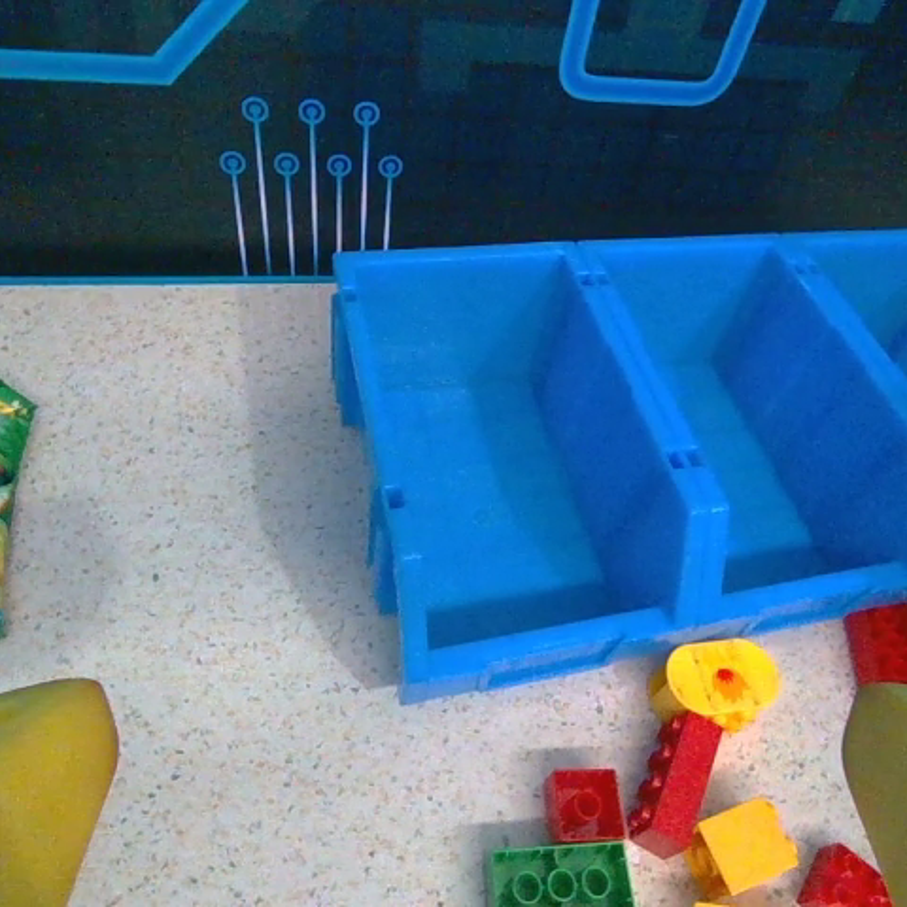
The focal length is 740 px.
If the wrist camera rolled 180 degrees about its lens axis, on which side of the yellow brick at x=739, y=851 would the green brick at x=571, y=873 appear, right or left? right
Suppose the image were accidentally flipped horizontally. Would the green brick at x=571, y=873 then show up to the left or right of the yellow brick at x=739, y=851? right
